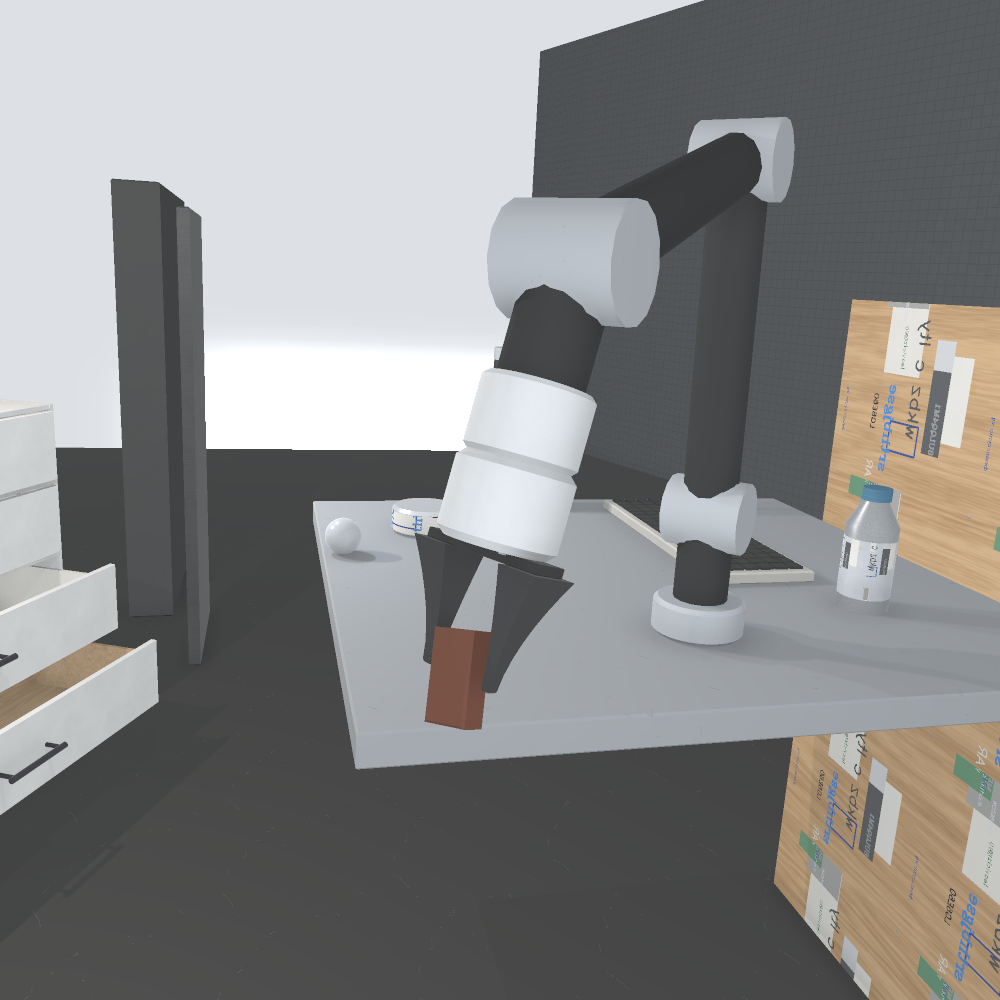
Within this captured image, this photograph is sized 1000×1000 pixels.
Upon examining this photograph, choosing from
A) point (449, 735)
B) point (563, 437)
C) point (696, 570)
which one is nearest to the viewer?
point (563, 437)

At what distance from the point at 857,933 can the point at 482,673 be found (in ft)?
4.173

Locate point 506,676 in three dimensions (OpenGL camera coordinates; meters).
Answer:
(0.005, -0.149, -0.786)

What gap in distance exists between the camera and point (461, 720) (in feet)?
1.645

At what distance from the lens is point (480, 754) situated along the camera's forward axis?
70.4 cm

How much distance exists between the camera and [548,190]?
6069mm

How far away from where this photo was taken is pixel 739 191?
71.7cm

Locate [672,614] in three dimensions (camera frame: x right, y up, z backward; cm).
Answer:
(16.2, -10.8, -87.7)

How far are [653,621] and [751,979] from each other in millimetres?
898

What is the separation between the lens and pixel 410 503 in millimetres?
1215

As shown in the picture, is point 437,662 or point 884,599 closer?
point 437,662

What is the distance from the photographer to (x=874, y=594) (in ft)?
3.219

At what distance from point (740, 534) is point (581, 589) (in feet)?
0.717

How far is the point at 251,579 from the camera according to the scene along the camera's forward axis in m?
3.244

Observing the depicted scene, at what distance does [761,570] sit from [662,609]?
0.240 metres

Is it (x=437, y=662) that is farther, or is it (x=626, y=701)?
(x=626, y=701)

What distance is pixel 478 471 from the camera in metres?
0.488
